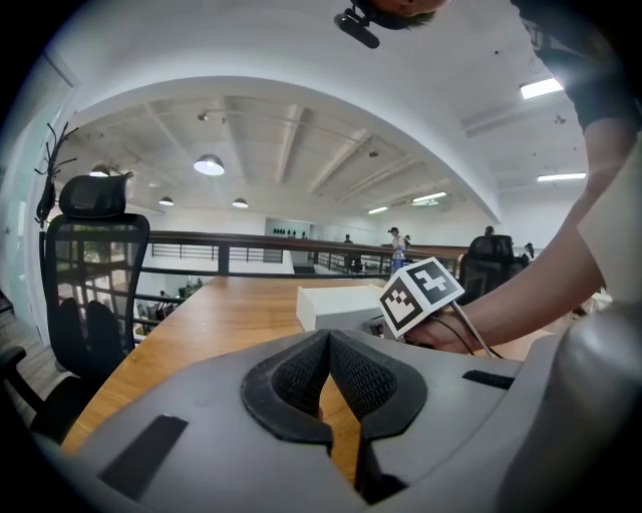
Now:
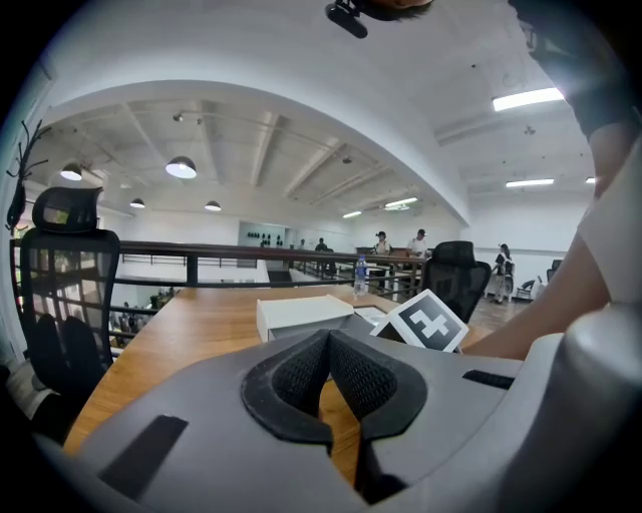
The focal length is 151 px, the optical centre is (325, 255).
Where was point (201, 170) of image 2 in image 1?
[227, 168]
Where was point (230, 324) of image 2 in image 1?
[264, 312]
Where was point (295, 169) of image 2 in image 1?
[320, 165]
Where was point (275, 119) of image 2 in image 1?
[299, 114]
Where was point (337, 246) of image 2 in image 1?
[363, 243]
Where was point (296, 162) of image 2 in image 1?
[321, 158]
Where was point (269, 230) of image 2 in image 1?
[294, 227]
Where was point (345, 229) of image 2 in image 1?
[371, 226]
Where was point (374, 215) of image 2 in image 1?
[401, 211]
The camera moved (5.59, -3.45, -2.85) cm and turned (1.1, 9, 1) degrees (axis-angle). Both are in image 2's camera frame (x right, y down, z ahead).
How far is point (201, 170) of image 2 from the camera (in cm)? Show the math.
In image 1: (227, 168)
Lens distortion: too large to triangulate
Depth by eye ~ 379.0 cm
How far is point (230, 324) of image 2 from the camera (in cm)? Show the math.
In image 1: (264, 312)
Lens distortion: too large to triangulate
Depth by eye ~ 37.8 cm
